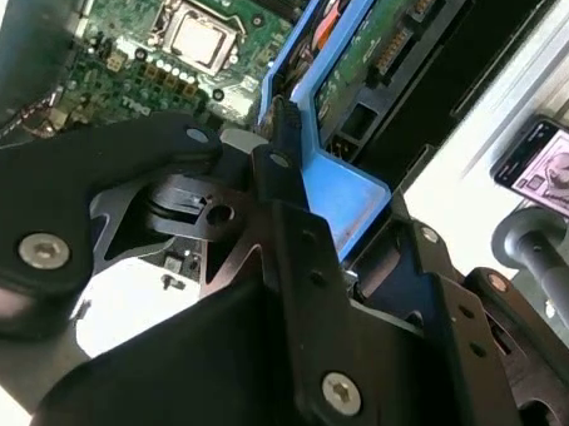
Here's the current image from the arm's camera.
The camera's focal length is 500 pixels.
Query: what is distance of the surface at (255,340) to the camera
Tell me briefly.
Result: Around 7.5 cm.
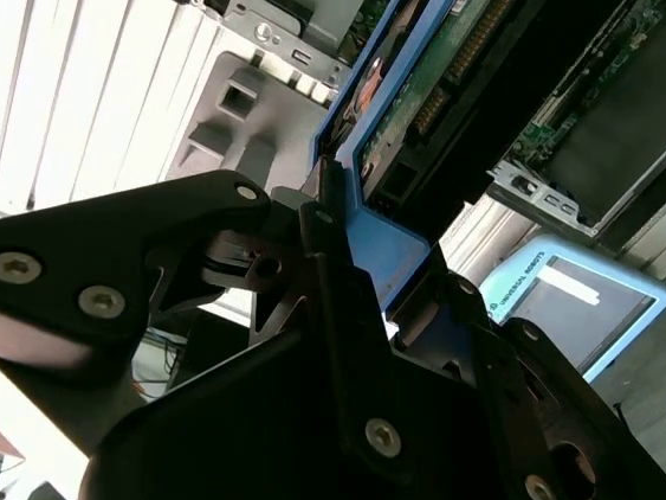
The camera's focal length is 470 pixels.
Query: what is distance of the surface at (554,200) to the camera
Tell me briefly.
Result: Around 33.3 cm.
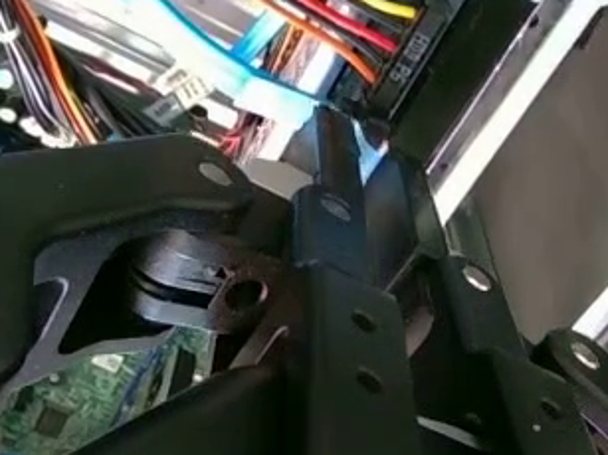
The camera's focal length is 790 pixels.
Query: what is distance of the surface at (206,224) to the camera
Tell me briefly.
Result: Around 10.6 cm.
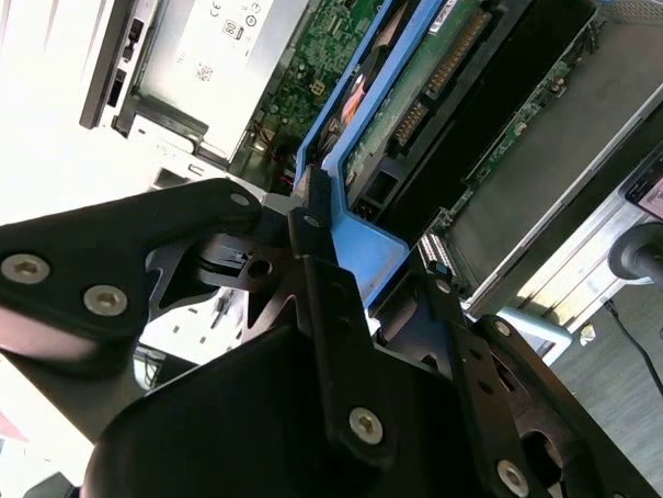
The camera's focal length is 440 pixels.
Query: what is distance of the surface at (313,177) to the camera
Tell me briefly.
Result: Around 15.4 cm.
